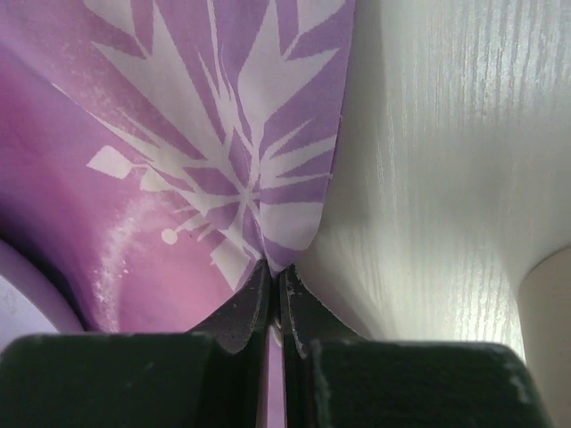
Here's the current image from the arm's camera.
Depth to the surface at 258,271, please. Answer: 125 mm.
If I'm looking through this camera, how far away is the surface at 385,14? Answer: 98 mm.
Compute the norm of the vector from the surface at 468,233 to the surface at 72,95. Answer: 167 mm.
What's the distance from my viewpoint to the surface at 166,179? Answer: 150 mm.
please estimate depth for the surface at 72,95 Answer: 143 mm.
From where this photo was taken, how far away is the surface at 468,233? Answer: 129 mm.
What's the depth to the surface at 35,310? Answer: 199 mm.
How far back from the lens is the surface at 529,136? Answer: 106 mm.
